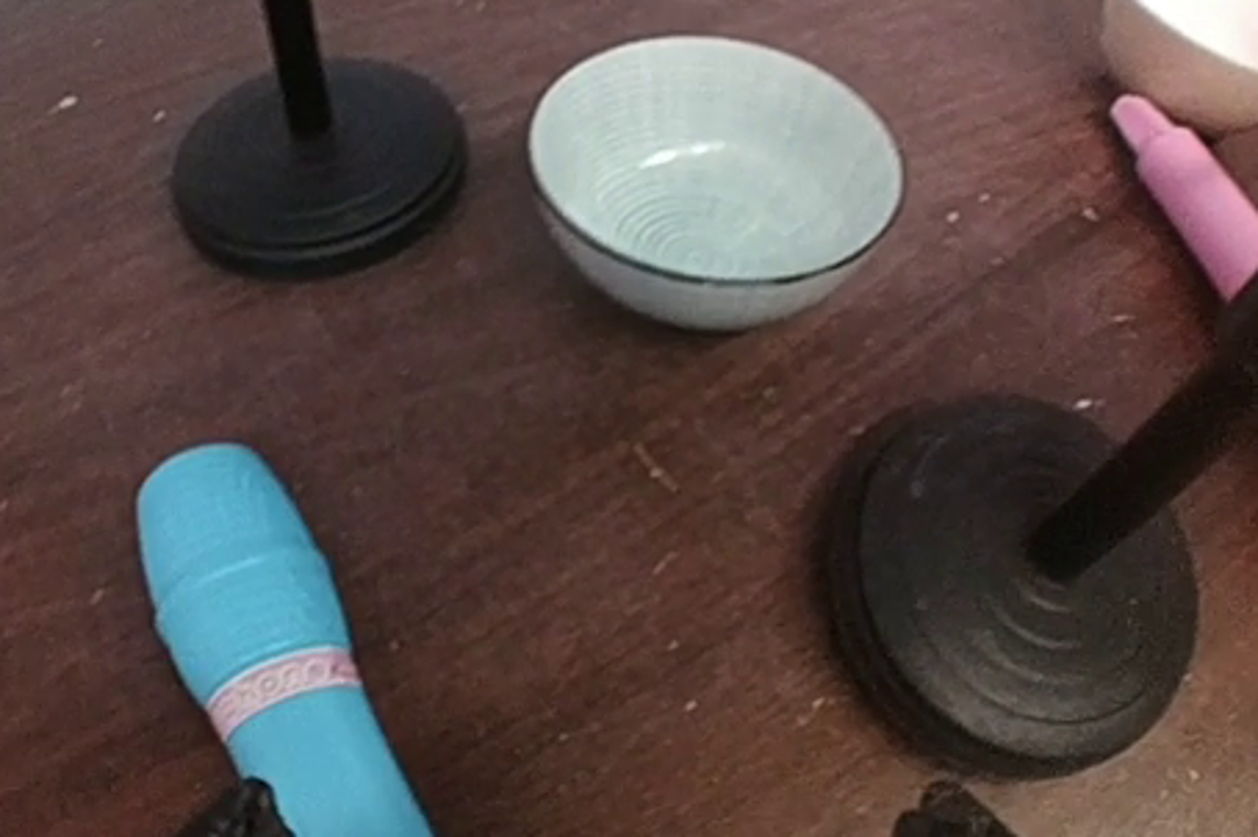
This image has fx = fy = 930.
Q: What's the white bowl @ (x=719, y=181)'s width?
A: 4.2 inches.
Q: Depth estimate for the stand @ (x=320, y=167), please.
A: 12.3 inches.
Q: From this vantage point, how far off is the white bowl @ (x=719, y=181)?
A: 12.1 inches.
